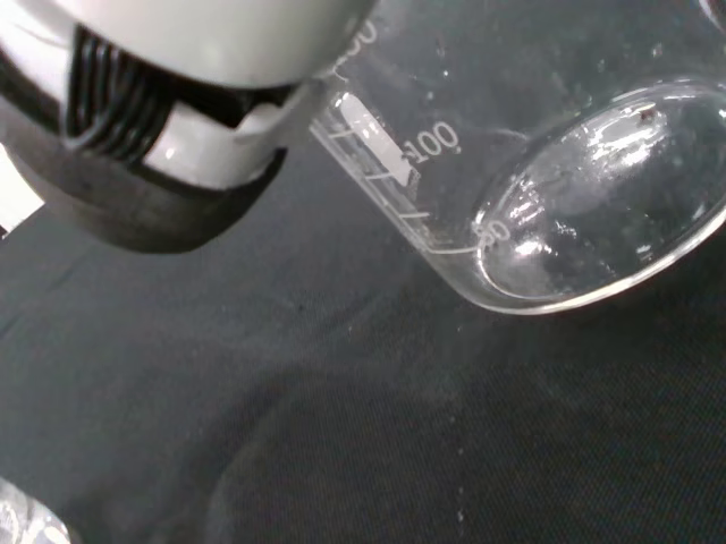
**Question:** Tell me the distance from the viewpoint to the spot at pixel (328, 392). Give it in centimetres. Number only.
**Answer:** 16.8

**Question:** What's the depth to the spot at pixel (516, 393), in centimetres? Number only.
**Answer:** 13.3

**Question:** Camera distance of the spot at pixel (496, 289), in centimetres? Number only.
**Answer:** 15.8

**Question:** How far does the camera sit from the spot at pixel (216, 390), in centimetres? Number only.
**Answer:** 19.9

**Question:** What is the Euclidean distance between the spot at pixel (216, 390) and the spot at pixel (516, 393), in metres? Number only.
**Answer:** 0.098

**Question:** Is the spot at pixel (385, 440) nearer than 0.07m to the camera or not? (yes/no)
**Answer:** no

